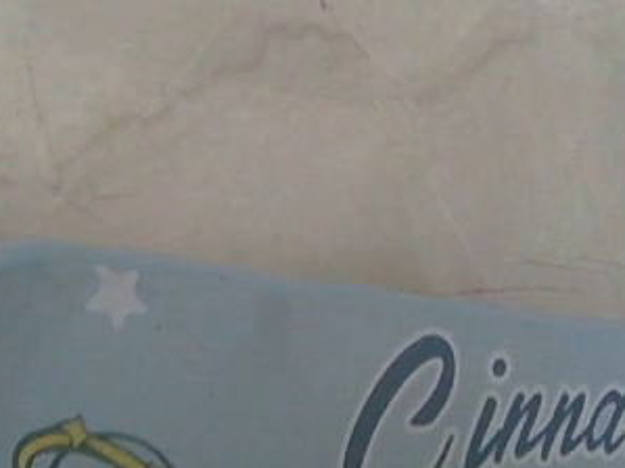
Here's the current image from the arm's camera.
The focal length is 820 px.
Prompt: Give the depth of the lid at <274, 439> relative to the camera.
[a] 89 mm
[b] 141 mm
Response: a

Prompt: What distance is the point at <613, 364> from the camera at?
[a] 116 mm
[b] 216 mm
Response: a

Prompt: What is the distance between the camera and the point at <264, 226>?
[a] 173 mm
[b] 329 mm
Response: a

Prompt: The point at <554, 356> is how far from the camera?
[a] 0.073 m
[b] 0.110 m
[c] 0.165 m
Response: b

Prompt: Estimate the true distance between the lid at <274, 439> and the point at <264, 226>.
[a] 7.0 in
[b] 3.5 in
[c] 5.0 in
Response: b

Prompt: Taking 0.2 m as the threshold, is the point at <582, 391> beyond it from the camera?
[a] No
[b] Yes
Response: a

